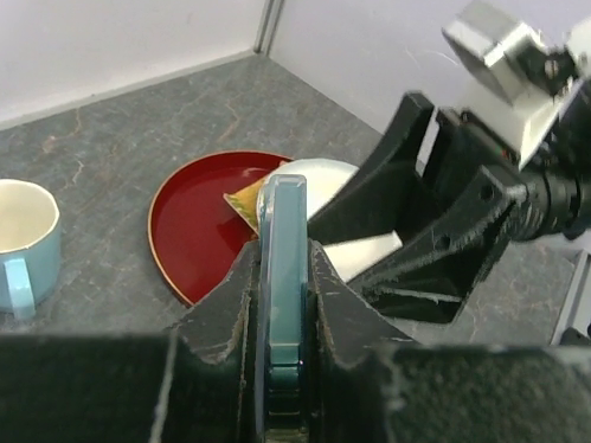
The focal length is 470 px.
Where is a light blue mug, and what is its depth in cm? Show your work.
Location: (4, 222)
Edges: (1, 179), (1, 310)
Span in the image = 310 - 179 = 131 px
Physical span ≈ 11.9 cm
Distance = focal length × physical span / span in the image = 470 × 11.9 / 131 = 42.7 cm
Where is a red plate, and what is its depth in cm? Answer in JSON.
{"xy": [198, 235], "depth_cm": 56.7}
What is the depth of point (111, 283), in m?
0.49
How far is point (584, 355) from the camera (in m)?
0.03
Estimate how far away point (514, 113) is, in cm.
22.3
